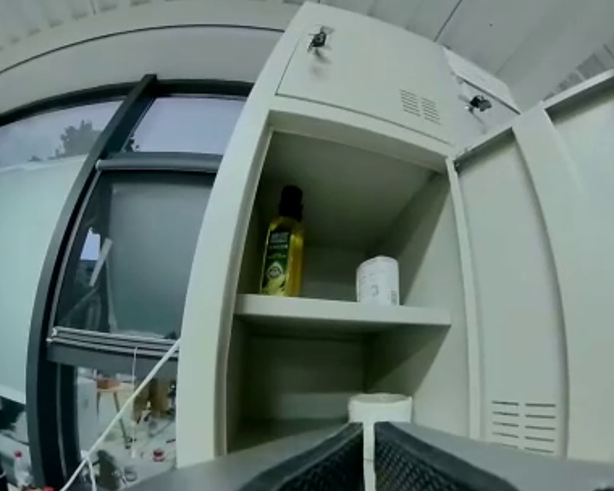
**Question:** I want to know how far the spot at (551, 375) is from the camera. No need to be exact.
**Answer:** Somewhere near 12 centimetres.

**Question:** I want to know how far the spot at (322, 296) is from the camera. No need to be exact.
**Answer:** Somewhere near 63 centimetres.

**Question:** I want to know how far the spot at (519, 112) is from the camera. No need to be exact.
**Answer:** Somewhere near 46 centimetres.

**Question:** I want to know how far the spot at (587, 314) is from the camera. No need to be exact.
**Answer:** Somewhere near 11 centimetres.

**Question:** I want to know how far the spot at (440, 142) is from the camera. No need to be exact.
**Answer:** Somewhere near 32 centimetres.

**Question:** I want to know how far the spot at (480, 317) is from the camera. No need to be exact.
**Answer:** Somewhere near 21 centimetres.

